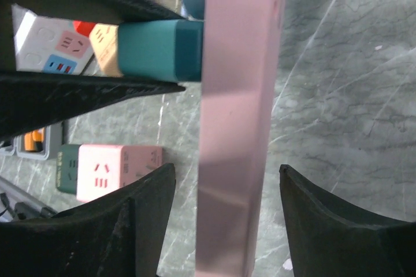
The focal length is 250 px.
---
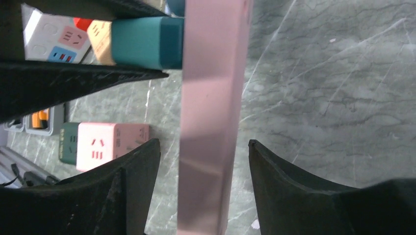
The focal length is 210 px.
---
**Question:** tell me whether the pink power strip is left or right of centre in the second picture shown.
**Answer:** Left.

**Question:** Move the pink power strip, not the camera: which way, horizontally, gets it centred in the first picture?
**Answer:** Right.

